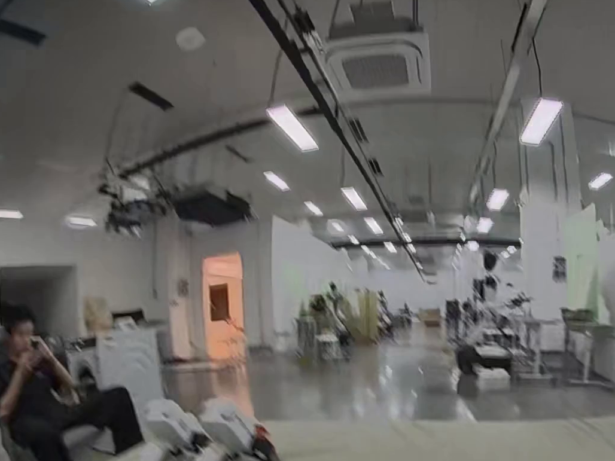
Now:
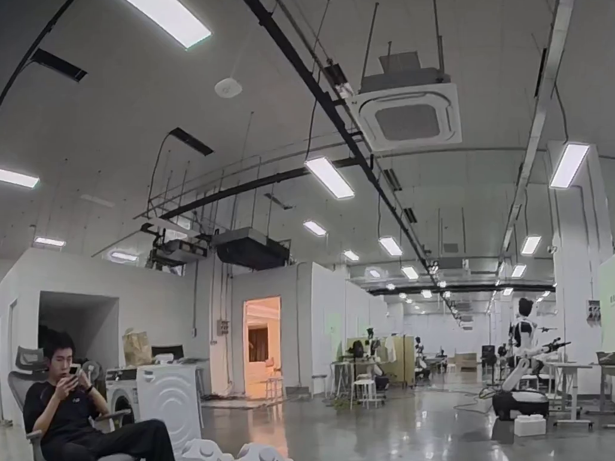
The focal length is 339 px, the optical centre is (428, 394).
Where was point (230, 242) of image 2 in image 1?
[190, 199]
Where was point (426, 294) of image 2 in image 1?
[390, 247]
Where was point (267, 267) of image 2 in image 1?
[227, 223]
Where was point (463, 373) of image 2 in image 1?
[427, 328]
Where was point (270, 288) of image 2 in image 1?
[230, 244]
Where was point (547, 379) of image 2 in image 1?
[511, 334]
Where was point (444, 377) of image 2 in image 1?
[408, 332]
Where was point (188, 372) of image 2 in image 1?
[149, 335]
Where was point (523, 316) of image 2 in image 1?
[488, 270]
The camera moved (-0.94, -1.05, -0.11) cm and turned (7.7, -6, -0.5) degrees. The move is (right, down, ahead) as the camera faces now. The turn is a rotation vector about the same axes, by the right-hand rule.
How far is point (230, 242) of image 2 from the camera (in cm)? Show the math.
Same point in image 1: (190, 199)
Lens distortion: too large to triangulate
Depth by eye ≈ 542.2 cm
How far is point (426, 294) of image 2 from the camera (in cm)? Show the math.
Same point in image 1: (390, 247)
Lens distortion: too large to triangulate
Depth by eye ≈ 732.0 cm
